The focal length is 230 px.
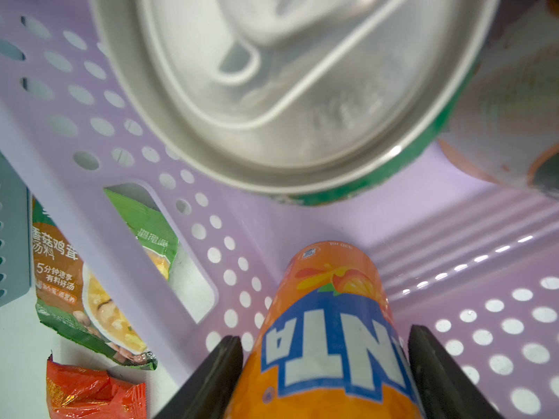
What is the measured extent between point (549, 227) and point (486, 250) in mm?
34

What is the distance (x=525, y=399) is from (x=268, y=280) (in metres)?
0.138

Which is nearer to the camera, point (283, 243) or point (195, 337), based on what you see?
point (195, 337)

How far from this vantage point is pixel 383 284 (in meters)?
0.150

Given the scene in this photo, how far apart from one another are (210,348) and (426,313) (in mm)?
132

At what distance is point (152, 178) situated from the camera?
126 millimetres

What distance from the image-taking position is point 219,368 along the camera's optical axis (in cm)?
7.7

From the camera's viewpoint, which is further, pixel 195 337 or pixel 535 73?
pixel 195 337

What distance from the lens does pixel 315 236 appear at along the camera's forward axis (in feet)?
0.505

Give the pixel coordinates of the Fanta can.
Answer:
(329, 326)

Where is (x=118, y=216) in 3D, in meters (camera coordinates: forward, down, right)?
(0.104, 0.003, -0.063)

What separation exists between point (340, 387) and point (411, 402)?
23 mm

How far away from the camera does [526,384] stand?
0.291 ft

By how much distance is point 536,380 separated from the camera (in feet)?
0.286

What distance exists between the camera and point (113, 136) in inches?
4.70

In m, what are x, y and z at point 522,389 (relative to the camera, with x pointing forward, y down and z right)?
(0.088, 0.074, 0.106)

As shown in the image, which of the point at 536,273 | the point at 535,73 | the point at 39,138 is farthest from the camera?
the point at 536,273

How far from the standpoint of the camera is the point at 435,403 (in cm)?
6.3
